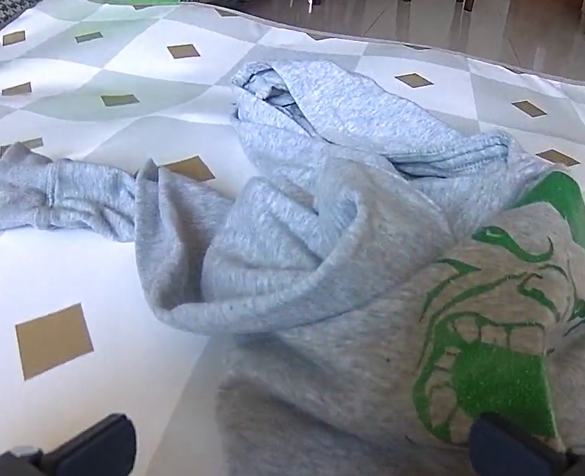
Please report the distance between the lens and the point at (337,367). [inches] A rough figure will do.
about 7 inches
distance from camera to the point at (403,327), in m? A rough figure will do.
about 0.18 meters
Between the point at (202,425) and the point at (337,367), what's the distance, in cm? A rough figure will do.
about 9 centimeters
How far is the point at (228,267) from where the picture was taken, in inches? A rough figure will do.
about 10 inches
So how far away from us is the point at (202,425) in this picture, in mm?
about 233 millimeters
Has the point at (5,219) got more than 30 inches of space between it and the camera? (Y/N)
N
